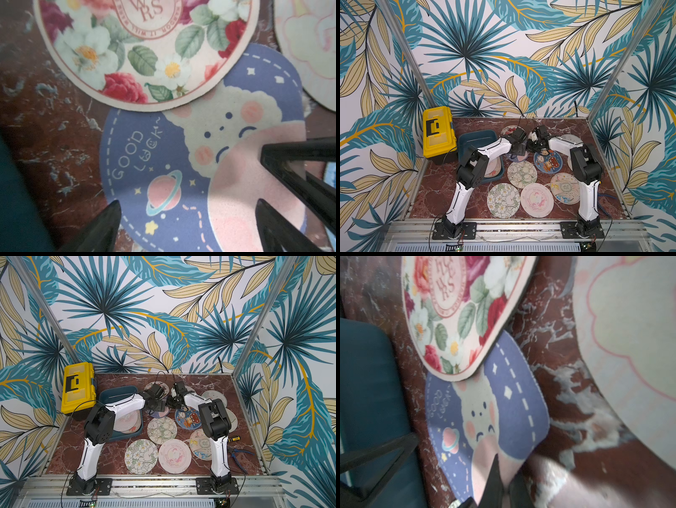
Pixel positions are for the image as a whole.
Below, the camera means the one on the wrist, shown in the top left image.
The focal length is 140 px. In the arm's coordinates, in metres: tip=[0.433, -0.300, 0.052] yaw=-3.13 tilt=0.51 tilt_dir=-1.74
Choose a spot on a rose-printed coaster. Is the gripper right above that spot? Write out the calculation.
Rose-printed coaster: at (143, 54)
Spot straight below the gripper: (184, 189)
Gap right in the image ≈ -0.034 m
Gap up in the image ≈ 0.105 m
Image right, in the arm's axes = (cos(yaw), sin(yaw)) = (cos(-3.13), sin(-3.13)) = (-1.000, -0.012)
Image up, in the arm's axes = (-sin(yaw), cos(yaw)) = (0.012, -1.000)
Move = gap right × image right + gap up × image up = -0.034 × (-1.000, -0.012) + 0.105 × (0.012, -1.000) = (0.035, -0.105) m
Goal = tip + move = (0.433, -0.300) + (0.035, -0.105) = (0.468, -0.405) m
Distance to move = √(0.035² + (-0.105)²) = 0.111 m
Lined up (within 0.02 m)? 0.111 ≥ 0.02, so no
